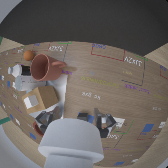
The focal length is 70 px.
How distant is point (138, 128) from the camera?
233mm

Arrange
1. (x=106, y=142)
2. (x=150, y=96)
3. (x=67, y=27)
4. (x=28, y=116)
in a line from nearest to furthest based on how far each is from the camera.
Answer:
1. (x=150, y=96)
2. (x=106, y=142)
3. (x=28, y=116)
4. (x=67, y=27)

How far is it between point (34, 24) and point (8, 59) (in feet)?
1.26

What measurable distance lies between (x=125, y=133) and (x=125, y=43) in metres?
0.68

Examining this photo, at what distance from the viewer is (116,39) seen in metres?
0.52

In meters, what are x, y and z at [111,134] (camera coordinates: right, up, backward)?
(0.120, -0.220, -0.259)

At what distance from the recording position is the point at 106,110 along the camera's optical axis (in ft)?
0.85

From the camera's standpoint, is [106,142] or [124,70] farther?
[106,142]

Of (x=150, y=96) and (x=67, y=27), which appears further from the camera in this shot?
(x=67, y=27)

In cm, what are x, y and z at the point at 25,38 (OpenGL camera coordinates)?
(-78.2, 62.1, -64.4)

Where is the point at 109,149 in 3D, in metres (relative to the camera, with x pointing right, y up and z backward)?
(0.136, -0.329, -0.261)

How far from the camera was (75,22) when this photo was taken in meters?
0.40

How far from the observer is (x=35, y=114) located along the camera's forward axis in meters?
0.33

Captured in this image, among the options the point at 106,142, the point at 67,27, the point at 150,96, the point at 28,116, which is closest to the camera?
the point at 150,96

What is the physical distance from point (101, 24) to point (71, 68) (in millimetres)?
399

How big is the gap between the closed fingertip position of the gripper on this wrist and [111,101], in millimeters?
171

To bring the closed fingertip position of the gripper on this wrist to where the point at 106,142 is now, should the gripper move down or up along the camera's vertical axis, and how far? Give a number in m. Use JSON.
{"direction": "down", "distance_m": 0.225}

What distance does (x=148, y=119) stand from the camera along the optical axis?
0.729 ft

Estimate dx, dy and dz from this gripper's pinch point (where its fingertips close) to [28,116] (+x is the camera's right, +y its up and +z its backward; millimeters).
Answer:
(-332, -161, -218)

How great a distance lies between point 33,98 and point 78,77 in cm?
17.5

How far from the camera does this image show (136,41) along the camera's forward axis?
1.398 feet

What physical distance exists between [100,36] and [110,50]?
0.42 meters

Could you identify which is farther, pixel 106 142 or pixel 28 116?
pixel 28 116

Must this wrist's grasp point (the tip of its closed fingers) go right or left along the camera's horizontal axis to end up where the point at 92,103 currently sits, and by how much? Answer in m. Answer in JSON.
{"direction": "right", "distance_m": 0.045}

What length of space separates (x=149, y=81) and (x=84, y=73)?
27.2 centimetres

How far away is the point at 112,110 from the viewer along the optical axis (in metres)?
0.26

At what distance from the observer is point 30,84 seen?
20.7cm
